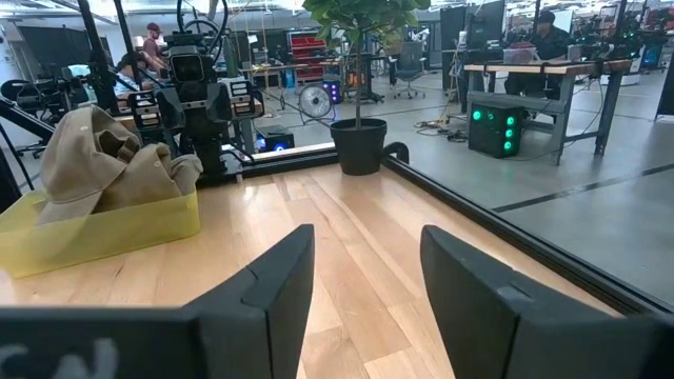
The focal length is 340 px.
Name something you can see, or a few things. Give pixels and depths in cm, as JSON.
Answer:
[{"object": "bin", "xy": [125, 227], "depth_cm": 47.5}, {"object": "hat", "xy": [105, 158], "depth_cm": 46.4}]

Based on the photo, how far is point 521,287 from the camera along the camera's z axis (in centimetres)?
6.6

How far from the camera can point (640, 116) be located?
137.29 inches

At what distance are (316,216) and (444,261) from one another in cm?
42.5

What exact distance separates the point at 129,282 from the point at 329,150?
48.7 cm

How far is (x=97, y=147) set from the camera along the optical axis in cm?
49.3

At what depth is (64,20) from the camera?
3.103 metres

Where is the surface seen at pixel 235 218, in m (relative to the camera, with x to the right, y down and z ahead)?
(-0.154, 0.048, 0.529)

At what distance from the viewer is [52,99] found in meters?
2.295

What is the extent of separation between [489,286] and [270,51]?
15.267 feet

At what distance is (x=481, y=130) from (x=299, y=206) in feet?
10.020

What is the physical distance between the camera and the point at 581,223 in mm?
1921

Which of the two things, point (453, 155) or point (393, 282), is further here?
point (453, 155)

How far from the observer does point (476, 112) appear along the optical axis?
10.460 feet

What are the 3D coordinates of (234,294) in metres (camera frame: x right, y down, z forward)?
(-0.019, 0.020, 0.064)

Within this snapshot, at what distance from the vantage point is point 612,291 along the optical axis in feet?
1.021

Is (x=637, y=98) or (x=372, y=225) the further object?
(x=637, y=98)

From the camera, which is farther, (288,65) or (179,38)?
(288,65)
